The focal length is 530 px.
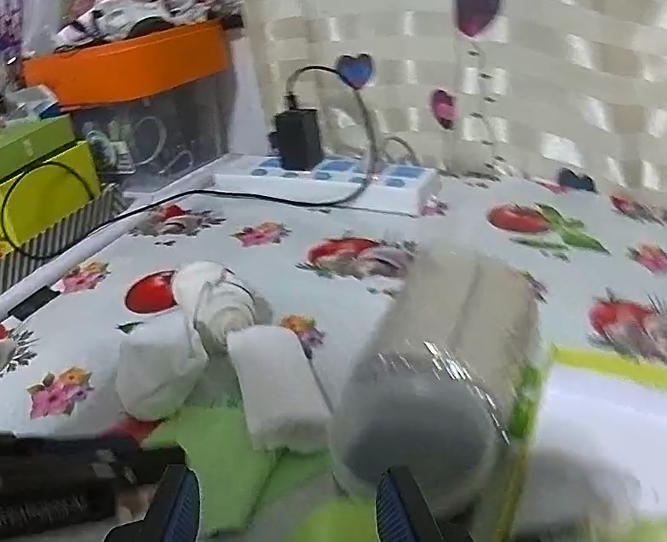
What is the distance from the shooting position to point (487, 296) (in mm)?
280

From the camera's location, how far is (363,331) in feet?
1.18

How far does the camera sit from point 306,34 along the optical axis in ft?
1.99

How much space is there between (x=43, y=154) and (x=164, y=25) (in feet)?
0.72

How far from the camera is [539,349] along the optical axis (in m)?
0.32

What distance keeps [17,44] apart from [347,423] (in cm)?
88.0

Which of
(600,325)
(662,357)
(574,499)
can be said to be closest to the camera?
(574,499)

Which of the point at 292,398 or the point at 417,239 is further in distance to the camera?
the point at 417,239

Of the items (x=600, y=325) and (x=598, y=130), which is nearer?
(x=600, y=325)

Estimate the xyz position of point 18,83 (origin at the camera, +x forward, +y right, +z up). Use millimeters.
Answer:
(730, -515, 339)

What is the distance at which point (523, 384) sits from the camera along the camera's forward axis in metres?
0.26

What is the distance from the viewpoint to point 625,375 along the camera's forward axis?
0.872ft

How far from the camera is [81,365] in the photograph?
35.7 cm

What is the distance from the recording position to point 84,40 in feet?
1.89

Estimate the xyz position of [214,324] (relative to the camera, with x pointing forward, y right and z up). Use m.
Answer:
(0.334, -0.078, -0.034)

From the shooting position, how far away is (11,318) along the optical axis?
1.413 feet

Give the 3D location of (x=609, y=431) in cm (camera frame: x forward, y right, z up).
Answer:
(25.8, 15.9, -8.4)

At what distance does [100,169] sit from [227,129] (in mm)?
211

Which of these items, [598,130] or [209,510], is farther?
[598,130]

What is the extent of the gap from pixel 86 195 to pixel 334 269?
367 mm

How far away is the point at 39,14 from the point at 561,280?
0.73m

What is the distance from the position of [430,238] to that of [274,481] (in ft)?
0.95

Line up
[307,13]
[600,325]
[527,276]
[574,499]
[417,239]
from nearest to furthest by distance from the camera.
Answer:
[574,499], [600,325], [527,276], [417,239], [307,13]
